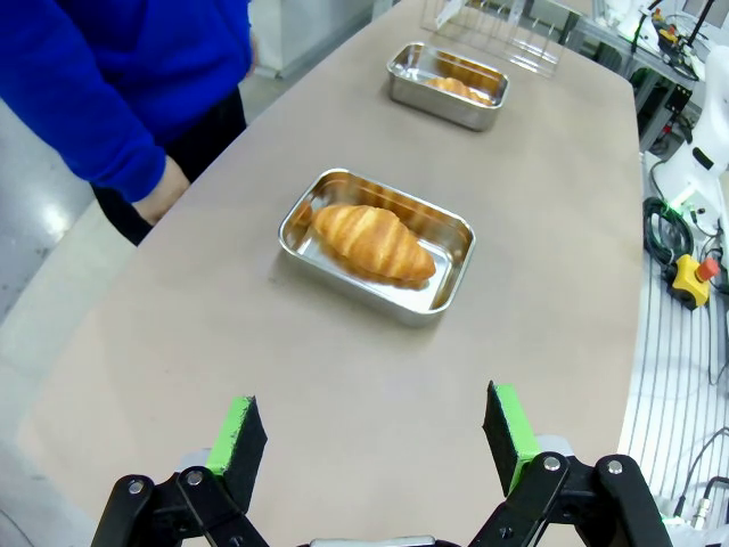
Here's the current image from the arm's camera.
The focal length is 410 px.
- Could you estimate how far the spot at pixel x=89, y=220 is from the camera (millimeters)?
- 1507 millimeters
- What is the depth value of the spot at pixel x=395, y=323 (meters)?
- 0.426 meters
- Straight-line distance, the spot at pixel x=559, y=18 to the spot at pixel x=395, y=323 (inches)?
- 122.9 inches
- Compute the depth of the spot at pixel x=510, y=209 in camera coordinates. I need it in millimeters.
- 524 millimeters
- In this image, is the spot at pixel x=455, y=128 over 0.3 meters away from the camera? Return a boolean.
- true
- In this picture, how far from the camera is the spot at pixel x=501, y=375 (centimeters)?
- 40.8 centimeters
